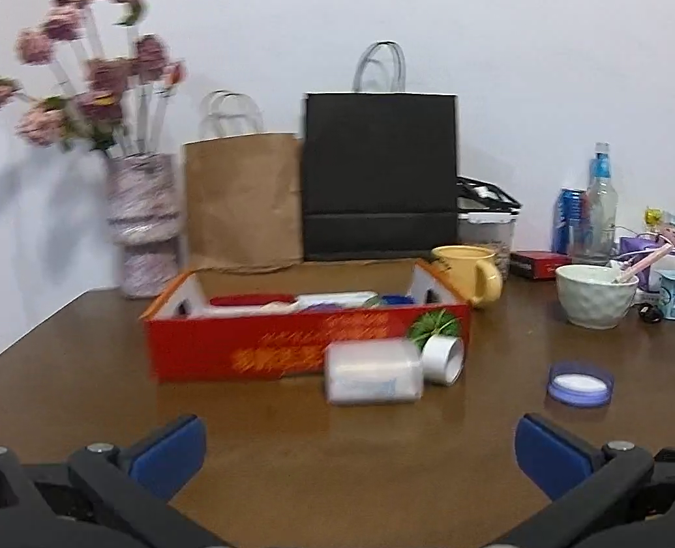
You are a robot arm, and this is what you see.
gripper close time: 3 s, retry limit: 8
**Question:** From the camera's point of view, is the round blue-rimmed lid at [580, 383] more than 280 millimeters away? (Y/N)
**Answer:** Y.

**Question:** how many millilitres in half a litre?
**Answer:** 500 millilitres

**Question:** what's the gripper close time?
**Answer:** 3 s

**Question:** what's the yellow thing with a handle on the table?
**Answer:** It's a yellow mug.

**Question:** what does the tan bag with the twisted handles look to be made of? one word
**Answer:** Paper

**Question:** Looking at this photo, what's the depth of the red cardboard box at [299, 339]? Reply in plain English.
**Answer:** It's 462 millimeters away.

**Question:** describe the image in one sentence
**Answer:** A gripper with blue pads faces a brown table holding an open red box, shopping bags, a vase of pink flowers, a mug, a bowl and other small items against a pale wall.

